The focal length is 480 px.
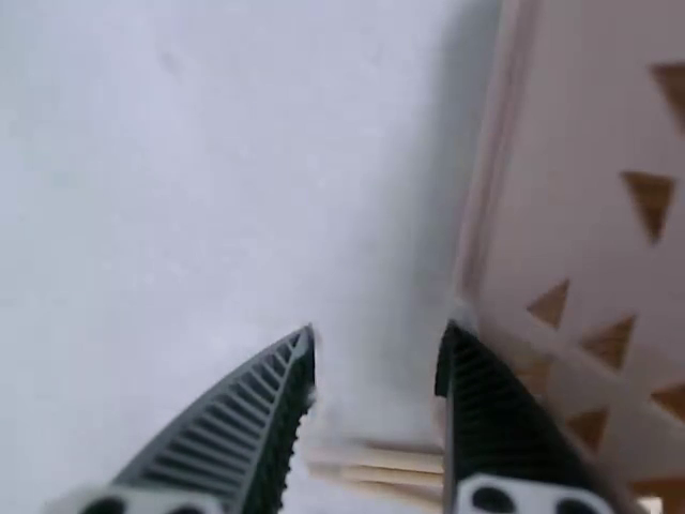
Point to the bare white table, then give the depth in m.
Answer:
[161,161], 0.134 m

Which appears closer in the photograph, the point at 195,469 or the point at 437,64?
the point at 195,469

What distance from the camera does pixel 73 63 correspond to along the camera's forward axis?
5.09 inches

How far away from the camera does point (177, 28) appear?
12.5 centimetres

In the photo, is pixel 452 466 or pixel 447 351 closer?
pixel 452 466

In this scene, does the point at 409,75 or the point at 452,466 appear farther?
the point at 409,75

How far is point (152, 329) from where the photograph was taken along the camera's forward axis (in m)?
0.15

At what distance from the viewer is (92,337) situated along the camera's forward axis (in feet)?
0.50

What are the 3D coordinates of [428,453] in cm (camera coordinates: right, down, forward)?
(2.8, 6.3, 15.6)

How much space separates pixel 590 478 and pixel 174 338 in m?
0.12

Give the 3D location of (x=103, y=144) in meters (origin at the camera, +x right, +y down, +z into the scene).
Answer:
(-0.066, -0.032, 0.134)

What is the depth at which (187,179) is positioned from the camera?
13.5 centimetres

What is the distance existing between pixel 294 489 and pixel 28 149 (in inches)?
5.25

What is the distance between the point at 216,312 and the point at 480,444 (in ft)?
0.29

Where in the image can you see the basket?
[578, 214]

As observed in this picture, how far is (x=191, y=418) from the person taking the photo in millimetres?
93

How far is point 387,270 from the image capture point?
139mm

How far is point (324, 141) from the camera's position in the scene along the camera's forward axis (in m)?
0.13

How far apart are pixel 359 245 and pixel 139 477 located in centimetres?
8.0
